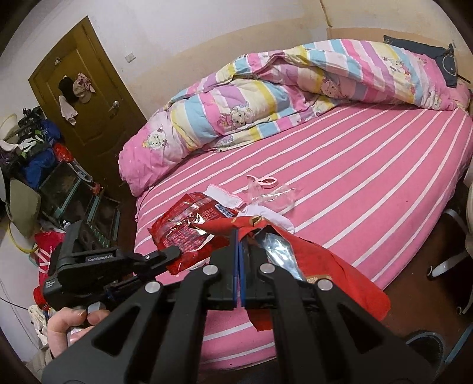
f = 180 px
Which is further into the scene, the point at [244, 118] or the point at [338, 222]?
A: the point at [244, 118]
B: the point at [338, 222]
A: the point at [244, 118]
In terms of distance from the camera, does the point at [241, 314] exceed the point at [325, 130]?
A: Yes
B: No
B: No
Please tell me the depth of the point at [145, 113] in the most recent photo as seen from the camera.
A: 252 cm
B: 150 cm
B: 150 cm
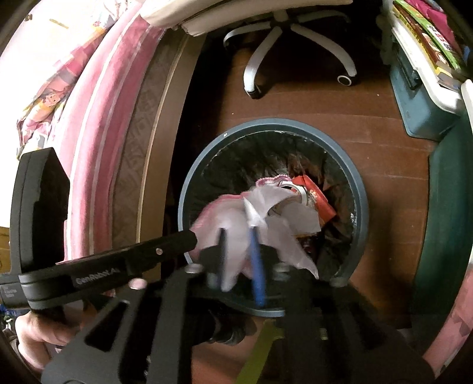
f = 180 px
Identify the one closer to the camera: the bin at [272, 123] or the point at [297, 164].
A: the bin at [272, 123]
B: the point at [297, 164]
A: the bin at [272, 123]
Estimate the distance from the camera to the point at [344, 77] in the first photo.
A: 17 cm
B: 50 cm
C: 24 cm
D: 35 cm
B: 50 cm
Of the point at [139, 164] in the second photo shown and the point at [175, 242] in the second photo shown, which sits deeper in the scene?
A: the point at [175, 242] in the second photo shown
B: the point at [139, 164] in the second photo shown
B: the point at [139, 164] in the second photo shown
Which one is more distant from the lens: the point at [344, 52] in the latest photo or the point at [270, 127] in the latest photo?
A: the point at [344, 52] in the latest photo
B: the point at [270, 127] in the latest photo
A: the point at [344, 52] in the latest photo
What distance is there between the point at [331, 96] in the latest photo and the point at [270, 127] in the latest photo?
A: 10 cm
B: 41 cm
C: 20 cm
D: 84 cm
B: 41 cm
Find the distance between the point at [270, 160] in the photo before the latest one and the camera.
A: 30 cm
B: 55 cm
B: 55 cm
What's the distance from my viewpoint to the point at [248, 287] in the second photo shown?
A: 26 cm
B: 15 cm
A: 26 cm
